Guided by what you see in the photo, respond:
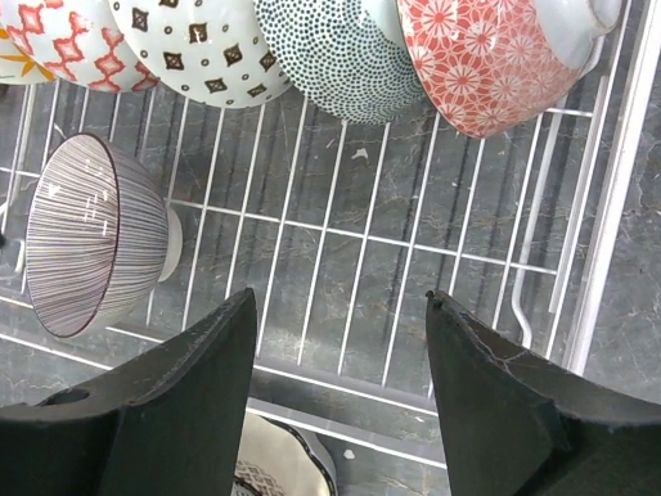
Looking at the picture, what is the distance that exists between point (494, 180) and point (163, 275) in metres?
0.231

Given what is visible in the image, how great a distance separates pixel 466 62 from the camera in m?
0.193

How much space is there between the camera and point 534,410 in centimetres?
6.6

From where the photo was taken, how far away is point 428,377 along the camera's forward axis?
32.3 centimetres

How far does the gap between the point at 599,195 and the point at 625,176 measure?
14.4 cm

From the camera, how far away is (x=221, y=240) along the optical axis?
0.364 m

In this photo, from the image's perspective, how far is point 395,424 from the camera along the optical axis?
33.0 cm

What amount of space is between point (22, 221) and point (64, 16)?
22.1 centimetres

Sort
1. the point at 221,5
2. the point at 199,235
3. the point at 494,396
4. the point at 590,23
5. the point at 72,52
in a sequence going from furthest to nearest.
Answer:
the point at 199,235 > the point at 72,52 > the point at 221,5 > the point at 590,23 > the point at 494,396

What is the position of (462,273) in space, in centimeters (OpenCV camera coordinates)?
(8.4, 1.6, 31.7)

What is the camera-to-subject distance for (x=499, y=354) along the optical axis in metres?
0.095

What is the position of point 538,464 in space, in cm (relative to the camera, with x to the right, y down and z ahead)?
(2.7, 2.8, 6.4)

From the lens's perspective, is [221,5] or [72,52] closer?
[221,5]

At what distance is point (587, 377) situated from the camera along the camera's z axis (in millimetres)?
297

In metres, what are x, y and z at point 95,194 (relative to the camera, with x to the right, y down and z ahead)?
(-0.142, -0.032, 0.307)

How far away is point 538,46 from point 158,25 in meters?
0.166

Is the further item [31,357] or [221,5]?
[31,357]

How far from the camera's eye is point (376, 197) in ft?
1.089

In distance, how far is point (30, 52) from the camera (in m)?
0.276

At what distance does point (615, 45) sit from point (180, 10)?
0.242 meters

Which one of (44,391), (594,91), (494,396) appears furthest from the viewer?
(44,391)

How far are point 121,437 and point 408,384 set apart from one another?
0.937ft

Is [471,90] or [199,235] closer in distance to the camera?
[471,90]
